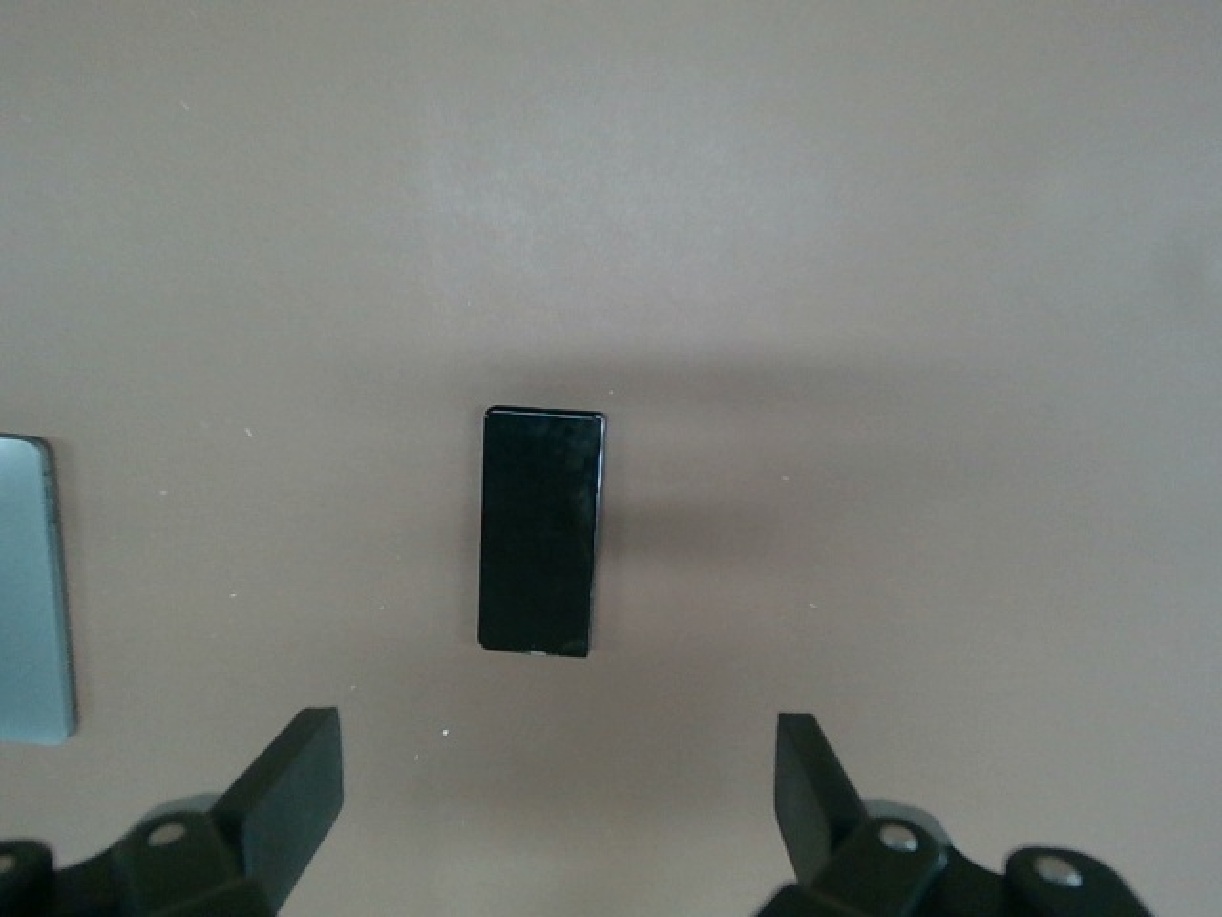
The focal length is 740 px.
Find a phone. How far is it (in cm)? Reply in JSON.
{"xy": [541, 453], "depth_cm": 44.2}
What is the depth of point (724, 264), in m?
0.424
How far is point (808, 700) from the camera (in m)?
0.486
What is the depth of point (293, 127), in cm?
41.1
